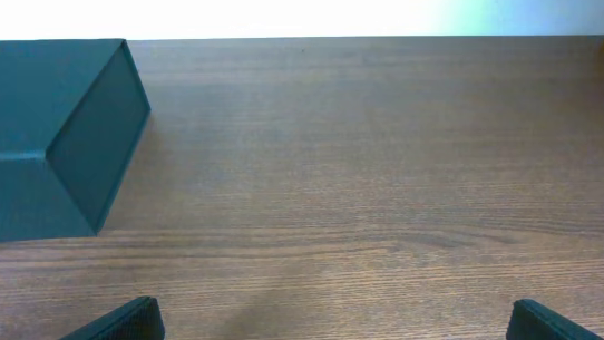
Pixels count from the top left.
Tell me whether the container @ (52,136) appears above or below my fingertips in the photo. above
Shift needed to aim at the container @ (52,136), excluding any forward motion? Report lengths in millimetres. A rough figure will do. left: 188 mm and up: 2 mm
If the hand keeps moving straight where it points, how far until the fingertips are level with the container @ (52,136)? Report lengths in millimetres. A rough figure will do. 156 mm
